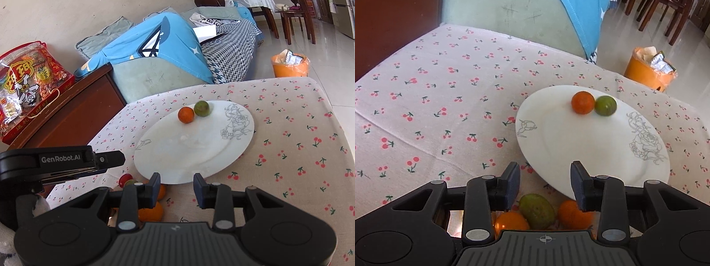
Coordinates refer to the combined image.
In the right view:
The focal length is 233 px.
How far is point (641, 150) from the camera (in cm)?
29.6
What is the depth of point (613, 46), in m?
1.57
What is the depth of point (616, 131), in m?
0.31
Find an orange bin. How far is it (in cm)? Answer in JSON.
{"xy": [650, 71], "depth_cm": 77.0}
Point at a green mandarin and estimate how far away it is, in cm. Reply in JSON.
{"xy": [605, 106], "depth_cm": 32.4}
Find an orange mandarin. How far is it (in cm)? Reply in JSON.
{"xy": [582, 102], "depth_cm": 31.4}
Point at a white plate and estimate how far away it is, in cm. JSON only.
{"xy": [577, 145], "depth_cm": 27.7}
